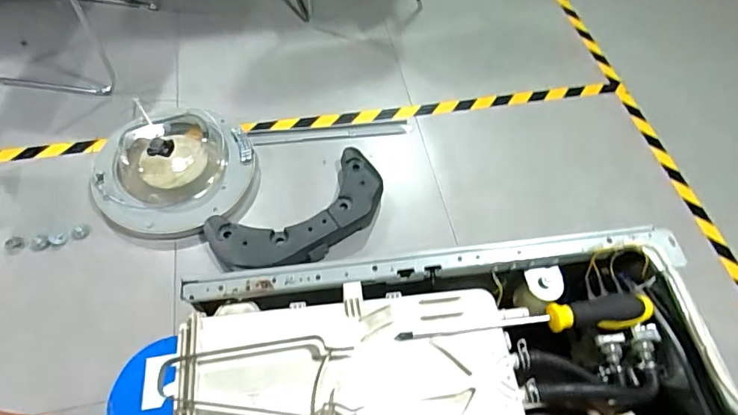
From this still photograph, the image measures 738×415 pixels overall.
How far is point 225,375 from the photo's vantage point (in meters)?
0.416

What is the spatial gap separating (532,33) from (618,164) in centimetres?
45.7

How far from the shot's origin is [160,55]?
1339 mm

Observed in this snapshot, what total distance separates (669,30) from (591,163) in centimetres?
41.4

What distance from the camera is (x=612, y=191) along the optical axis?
1298 mm

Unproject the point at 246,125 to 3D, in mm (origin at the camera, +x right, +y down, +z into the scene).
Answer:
(-346, -232, 1359)

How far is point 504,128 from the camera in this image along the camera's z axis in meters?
1.396

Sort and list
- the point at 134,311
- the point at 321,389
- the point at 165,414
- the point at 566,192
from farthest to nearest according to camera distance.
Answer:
1. the point at 566,192
2. the point at 134,311
3. the point at 165,414
4. the point at 321,389

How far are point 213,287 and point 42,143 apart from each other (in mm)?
1100

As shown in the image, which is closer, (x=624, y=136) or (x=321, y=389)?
(x=321, y=389)

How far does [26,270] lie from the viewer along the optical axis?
1.149 m

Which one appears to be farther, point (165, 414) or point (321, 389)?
point (165, 414)

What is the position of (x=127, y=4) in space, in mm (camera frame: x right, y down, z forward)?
(-689, -578, 1366)

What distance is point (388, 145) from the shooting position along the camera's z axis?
1400 millimetres

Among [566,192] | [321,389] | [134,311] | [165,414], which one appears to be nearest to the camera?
[321,389]

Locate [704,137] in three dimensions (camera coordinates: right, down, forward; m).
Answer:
(0.914, -0.190, 1.307)

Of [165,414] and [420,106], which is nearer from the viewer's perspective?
[165,414]

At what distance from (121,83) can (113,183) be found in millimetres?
305

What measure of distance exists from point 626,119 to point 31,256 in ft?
5.227

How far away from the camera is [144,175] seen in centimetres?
125.3

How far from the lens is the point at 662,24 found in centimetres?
131.8

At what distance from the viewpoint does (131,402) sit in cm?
107.2

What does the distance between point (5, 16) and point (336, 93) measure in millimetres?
931
